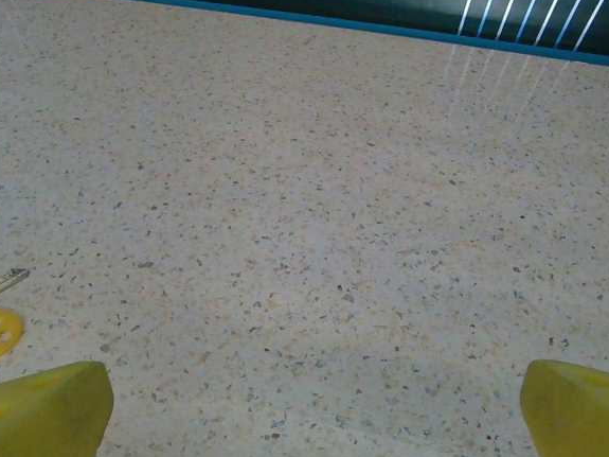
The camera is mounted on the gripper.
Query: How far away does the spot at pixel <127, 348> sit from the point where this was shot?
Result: About 17.9cm.
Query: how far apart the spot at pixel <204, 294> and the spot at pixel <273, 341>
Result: About 4.1cm.
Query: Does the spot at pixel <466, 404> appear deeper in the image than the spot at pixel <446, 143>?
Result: No.
